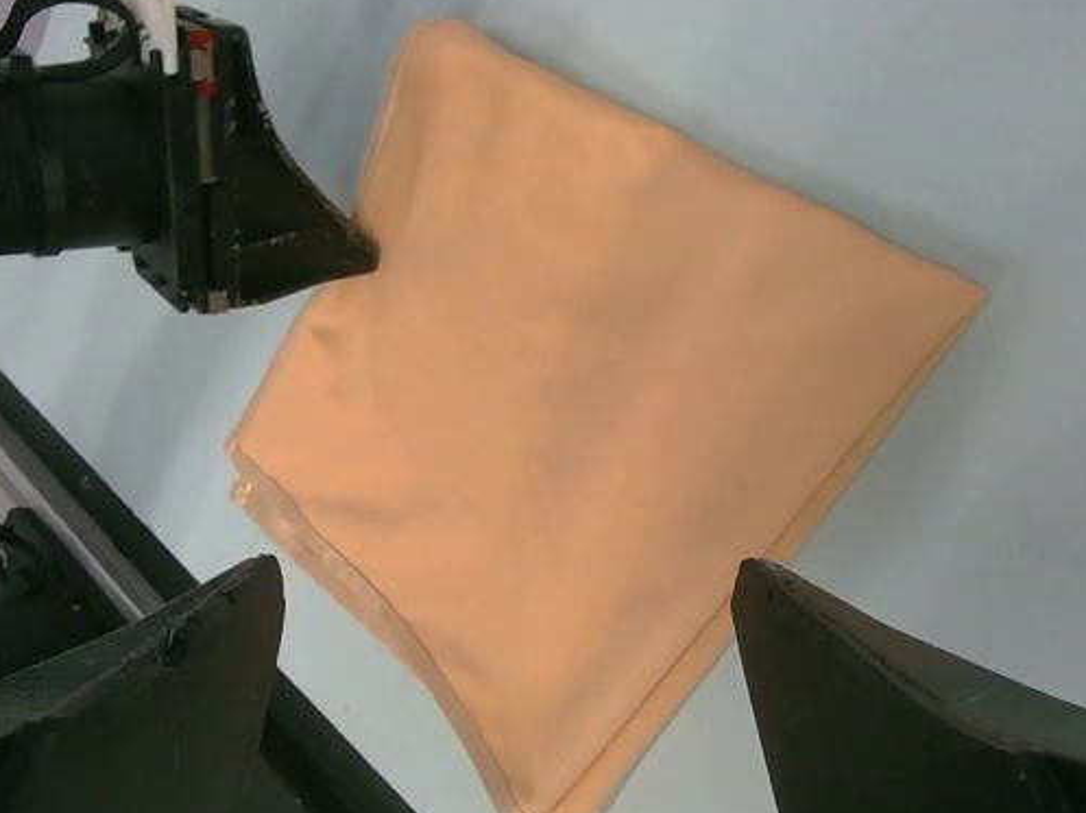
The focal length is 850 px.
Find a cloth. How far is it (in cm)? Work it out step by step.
Location: (618, 362)
Edge pixels: (430, 689), (703, 151)
Apparent size = √((703 - 430)² + (689 - 151)²) = 603 px
Actual size ≈ 23.9 cm
Depth = focal length × actual size / apparent size = 850 × 23.9 / 603 = 33.7 cm
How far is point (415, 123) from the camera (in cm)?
36.5
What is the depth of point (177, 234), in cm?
29.7
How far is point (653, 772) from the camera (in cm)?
31.2
